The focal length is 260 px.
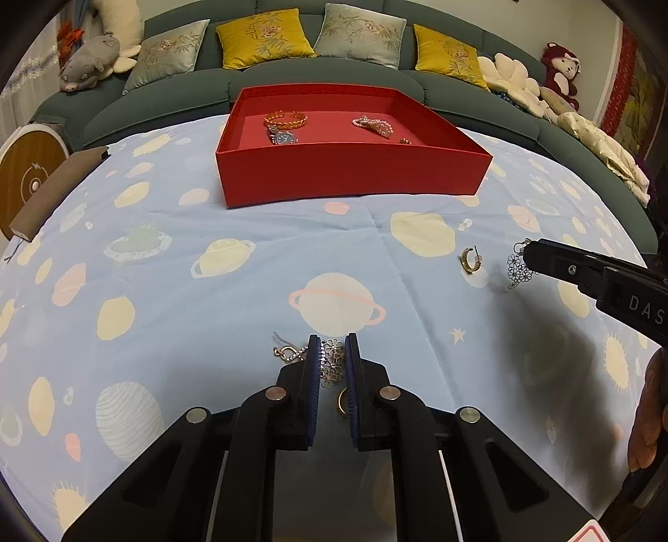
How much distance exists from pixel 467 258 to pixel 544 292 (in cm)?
8.1

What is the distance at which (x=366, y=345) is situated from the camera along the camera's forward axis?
0.13 meters

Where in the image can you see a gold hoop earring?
(469, 261)

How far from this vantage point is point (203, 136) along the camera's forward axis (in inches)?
10.77

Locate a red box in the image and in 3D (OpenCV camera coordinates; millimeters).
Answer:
[355, 175], at (15, -81, 189)

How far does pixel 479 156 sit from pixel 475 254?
0.10 metres

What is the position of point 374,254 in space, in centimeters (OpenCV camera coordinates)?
(2.6, -1.7, 17.0)

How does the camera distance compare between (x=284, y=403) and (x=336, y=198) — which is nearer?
(x=284, y=403)

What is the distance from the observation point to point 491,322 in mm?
145

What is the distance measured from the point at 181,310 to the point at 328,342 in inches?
3.45

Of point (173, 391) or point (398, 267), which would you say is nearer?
point (173, 391)

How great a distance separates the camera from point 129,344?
113 millimetres

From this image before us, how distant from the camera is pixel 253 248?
16.4 cm

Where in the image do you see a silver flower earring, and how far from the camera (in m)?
(332, 362), 0.124 m

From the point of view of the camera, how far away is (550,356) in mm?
131

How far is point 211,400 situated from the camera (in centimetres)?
10.6

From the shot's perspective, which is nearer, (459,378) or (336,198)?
(459,378)

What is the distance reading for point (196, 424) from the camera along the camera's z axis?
5.8cm

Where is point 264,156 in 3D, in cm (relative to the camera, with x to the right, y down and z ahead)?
(-4.8, -8.5, 15.7)

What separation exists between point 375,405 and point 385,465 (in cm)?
5.1

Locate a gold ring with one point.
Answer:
(342,402)

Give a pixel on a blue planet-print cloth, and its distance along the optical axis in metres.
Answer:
(209, 292), 0.141 metres

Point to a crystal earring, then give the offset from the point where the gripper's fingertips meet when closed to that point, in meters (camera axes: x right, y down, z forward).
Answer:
(288,354), offset (-0.023, 0.002, -0.005)
